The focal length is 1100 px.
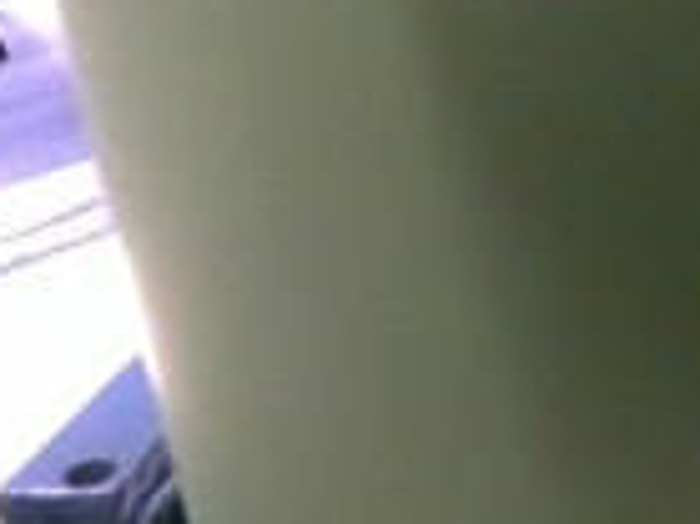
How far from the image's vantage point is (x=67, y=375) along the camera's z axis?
0.323 metres

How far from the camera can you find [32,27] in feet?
7.506

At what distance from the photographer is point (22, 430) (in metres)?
0.308

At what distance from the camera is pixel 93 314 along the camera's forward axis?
34.5cm

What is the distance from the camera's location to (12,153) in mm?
1869
